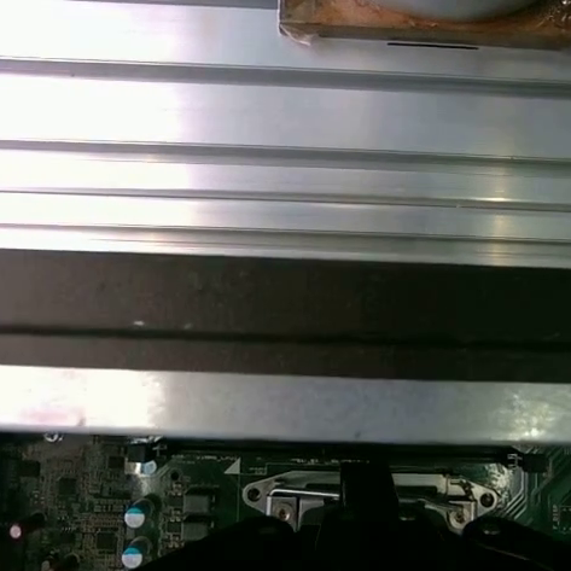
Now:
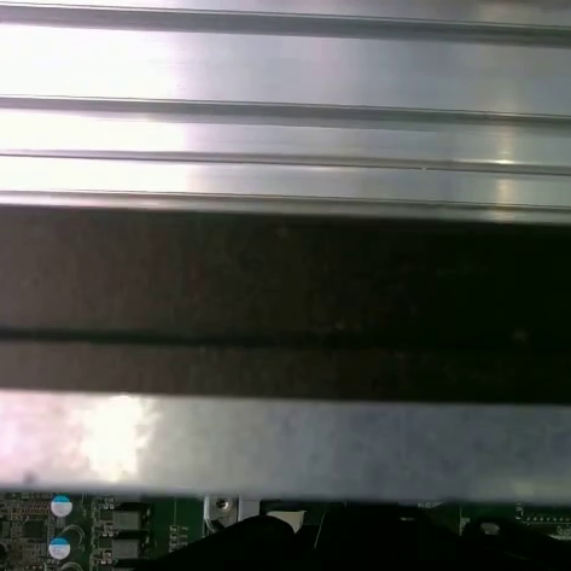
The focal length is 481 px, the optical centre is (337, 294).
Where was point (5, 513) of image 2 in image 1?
[78, 525]
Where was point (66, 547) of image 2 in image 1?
[139, 557]
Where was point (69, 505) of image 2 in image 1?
[142, 516]
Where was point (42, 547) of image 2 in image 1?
[112, 558]
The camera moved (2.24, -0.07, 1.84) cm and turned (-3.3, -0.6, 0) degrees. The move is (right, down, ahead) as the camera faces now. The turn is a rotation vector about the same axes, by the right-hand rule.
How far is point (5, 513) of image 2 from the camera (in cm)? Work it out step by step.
Match in image 1: (78, 525)
Lens distortion: too large to triangulate
Estimated depth ≈ 17.7 cm
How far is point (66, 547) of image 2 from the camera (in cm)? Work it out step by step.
Match in image 1: (139, 557)
Lens distortion: small
With the camera's turn undone = (139, 557) rotated by (3.3, 0.6, 0) degrees = (150, 521)
Parallax in x = 150 - 66 = 84 px
Pixels from centre = 150 - 337 = -187 px
Depth = (focal length × move right - pixels from centre × move ahead) / parallax = (481 × 2.24 - (-187) × 1.84) / 84 = (1077.44 - (-344.08)) / 84 = 1421.52 / 84 = 16.9 cm
